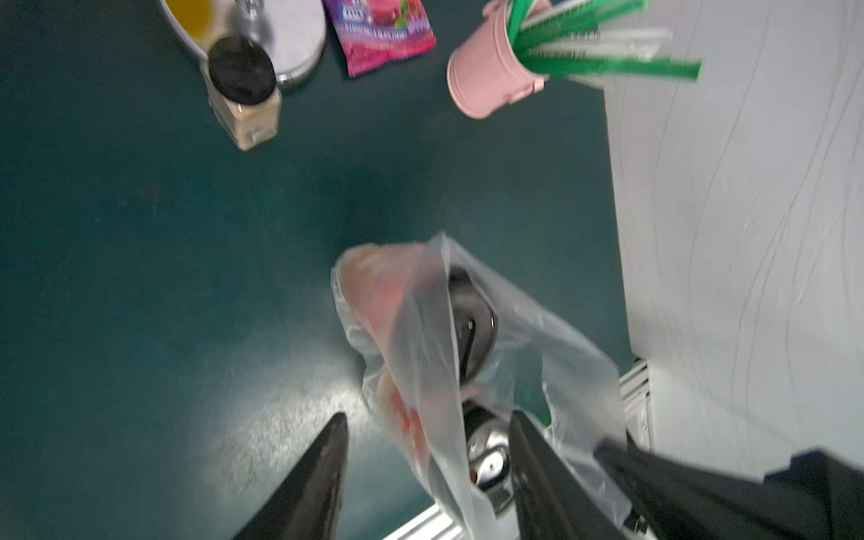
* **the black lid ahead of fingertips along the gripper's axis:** 7.3 inches.
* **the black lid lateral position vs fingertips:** 5.2 inches left.
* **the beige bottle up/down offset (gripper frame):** 3.6 inches up.
